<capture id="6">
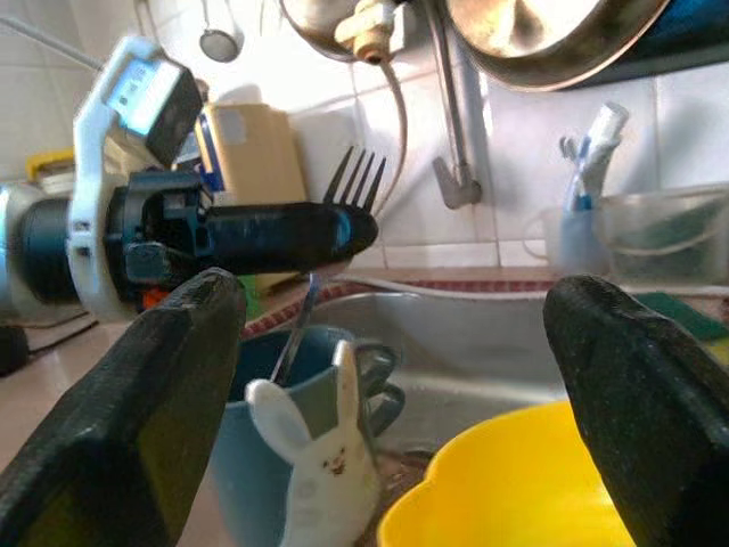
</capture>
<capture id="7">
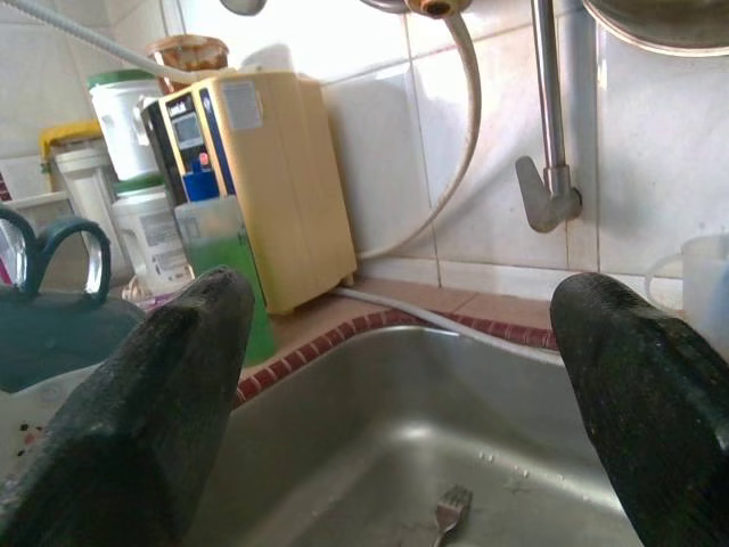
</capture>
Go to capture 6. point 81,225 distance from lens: 17 cm
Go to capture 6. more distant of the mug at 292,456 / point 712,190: Point 712,190
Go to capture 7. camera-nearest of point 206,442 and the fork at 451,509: Point 206,442
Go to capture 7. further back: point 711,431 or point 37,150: Point 37,150
